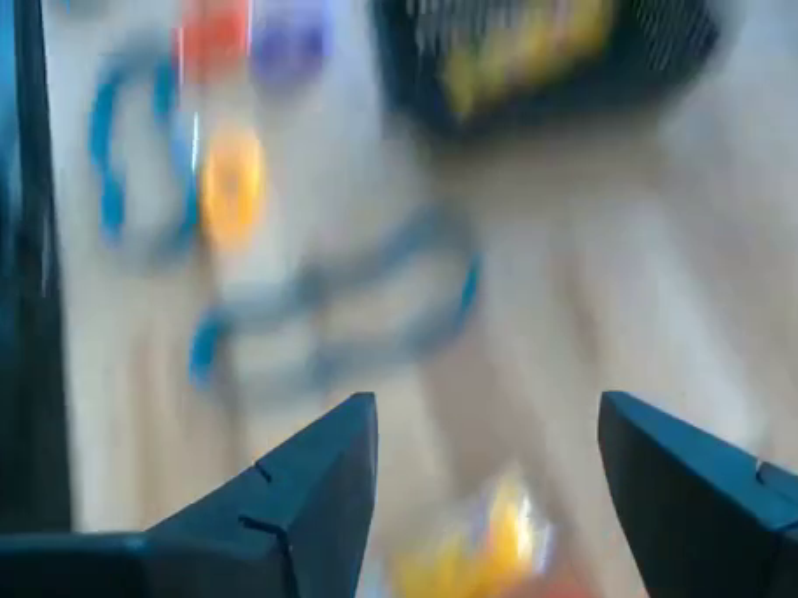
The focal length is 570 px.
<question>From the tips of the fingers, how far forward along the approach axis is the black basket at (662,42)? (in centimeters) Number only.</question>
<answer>22.3</answer>
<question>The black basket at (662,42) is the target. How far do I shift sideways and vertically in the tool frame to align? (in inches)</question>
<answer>3.9 right, 3.3 up</answer>
